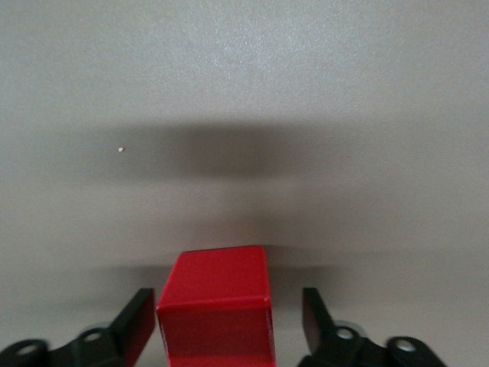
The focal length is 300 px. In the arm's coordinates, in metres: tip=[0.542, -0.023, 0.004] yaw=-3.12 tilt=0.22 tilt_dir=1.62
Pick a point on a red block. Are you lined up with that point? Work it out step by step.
Red block: at (217, 305)
Where the gripper would land: (228, 298)
Offset right in the picture: about -0.003 m
Offset up in the picture: about 0.022 m (as if seen from straight overhead; perspective puts the point's pixel below the landing spot)
Picture right, in the arm's axes = (cos(yaw), sin(yaw)) = (cos(-3.12), sin(-3.12)) = (-1.000, -0.022)
Picture up, in the arm's axes = (-sin(yaw), cos(yaw)) = (0.022, -1.000)
Move = offset right * picture right + offset up * picture up = -0.003 * (-1.000, -0.022) + 0.022 * (0.022, -1.000) = (0.003, -0.022) m
New position = tip + move = (0.542, -0.023) + (0.003, -0.022) = (0.545, -0.045) m
Distance to move = sqrt(0.003^2 + (-0.022)^2) = 0.022 m
Lined up (within 0.02 m)? 0.022 >= 0.02, so no
